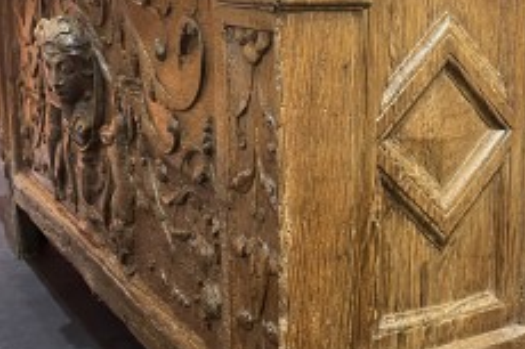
> How much does the carved relief figure at pixel (83,126) measure along its longest side?
1 ft end to end.
> The carved wooden column at pixel (293,185) and the carved relief figure at pixel (83,126): which of them is farther from the lens?
Probably the carved relief figure.
> Determine whether the diamond-shaped carved panel at pixel (443,128) is wider than 0.2 ft. (yes/no)
Yes
> What's the camera's distance to the diamond-shaped carved panel at pixel (443,128)?
Roughly 4 ft from the viewpoint.
